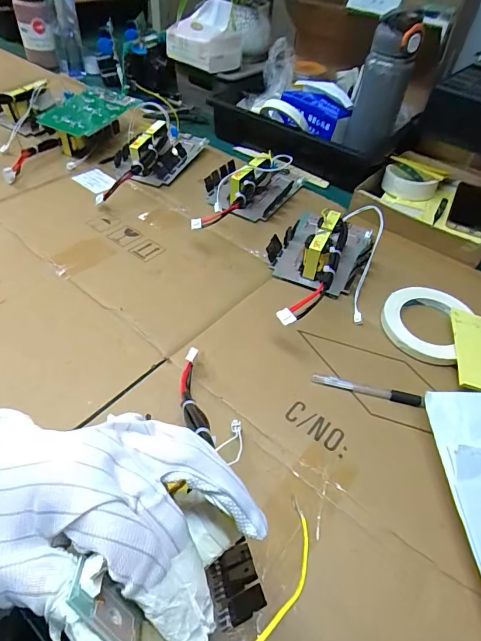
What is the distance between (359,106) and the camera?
2.318 feet

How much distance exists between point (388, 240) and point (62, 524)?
55.6cm

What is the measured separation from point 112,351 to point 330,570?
11.32 inches

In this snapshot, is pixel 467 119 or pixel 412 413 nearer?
pixel 412 413

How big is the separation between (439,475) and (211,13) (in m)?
1.000

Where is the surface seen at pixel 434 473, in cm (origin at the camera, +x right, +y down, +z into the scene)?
(17.5, 13.8, 35.8)

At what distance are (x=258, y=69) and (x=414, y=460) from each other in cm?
91.8

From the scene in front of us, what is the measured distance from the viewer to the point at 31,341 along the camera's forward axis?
44.1 centimetres

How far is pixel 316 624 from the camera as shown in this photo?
28.3 cm

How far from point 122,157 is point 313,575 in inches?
27.35

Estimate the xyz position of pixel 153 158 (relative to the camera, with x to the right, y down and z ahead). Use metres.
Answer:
(-0.145, -0.269, 0.658)

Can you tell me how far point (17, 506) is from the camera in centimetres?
16.0

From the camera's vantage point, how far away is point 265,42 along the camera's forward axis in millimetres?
957

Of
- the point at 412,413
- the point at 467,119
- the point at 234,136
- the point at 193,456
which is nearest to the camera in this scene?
the point at 193,456

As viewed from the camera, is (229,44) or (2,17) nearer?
(229,44)

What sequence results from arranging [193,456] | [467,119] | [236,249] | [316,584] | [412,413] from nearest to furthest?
[193,456], [316,584], [412,413], [236,249], [467,119]

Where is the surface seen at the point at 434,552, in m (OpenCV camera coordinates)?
(0.154, 0.185, 0.316)

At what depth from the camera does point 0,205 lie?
597mm

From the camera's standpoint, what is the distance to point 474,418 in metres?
0.366

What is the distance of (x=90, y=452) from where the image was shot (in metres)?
0.172

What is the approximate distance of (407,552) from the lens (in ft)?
1.033

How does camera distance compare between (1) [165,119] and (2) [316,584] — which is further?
(1) [165,119]

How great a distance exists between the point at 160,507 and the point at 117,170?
0.652m
